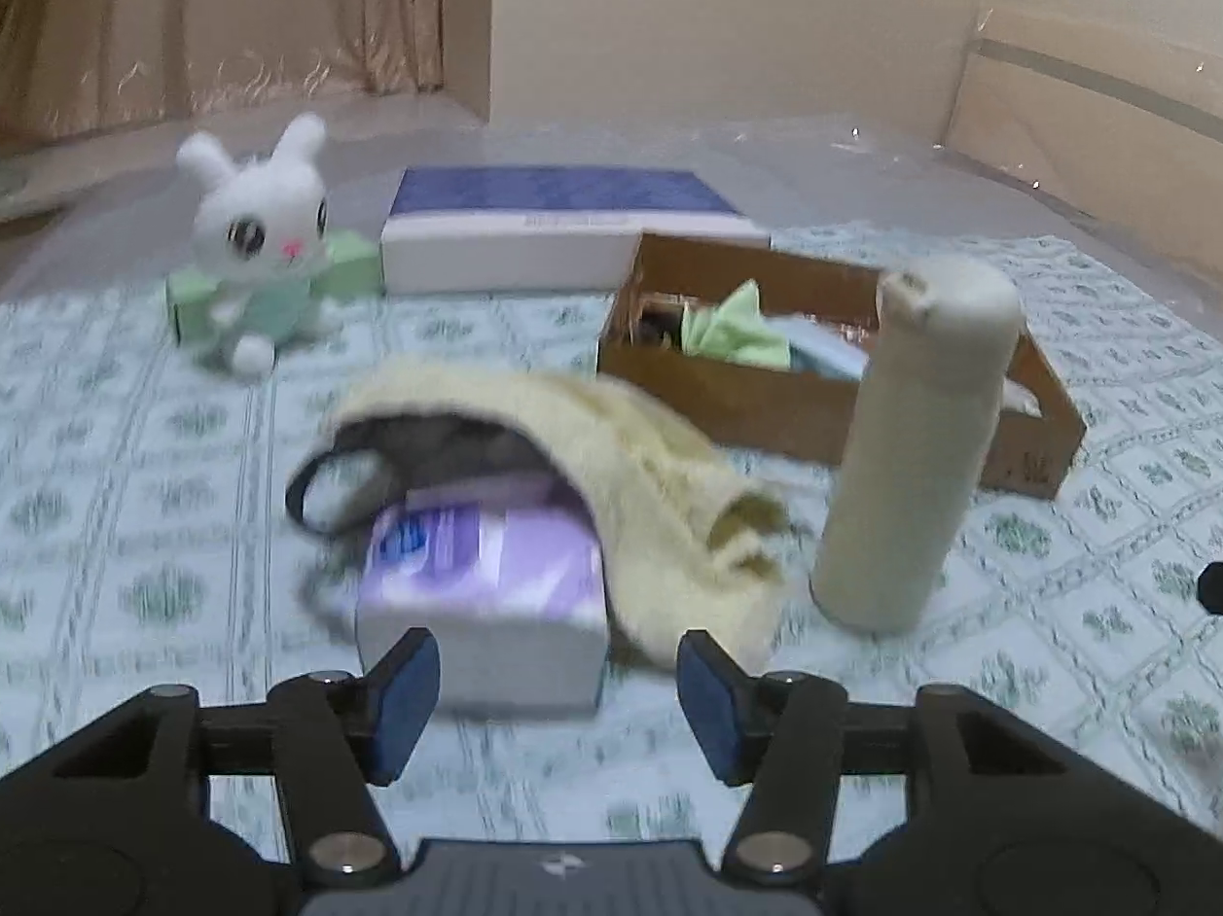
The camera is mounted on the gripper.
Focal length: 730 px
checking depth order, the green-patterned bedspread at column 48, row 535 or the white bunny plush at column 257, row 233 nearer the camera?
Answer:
green-patterned bedspread
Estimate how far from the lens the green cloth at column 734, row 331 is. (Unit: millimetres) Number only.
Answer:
449
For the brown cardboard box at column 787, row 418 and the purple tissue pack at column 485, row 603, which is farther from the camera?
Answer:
brown cardboard box
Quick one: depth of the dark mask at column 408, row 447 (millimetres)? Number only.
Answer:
299
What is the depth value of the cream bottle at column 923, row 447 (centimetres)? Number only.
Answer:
27.8
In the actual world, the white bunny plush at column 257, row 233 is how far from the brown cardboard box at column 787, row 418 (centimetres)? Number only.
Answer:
37.6
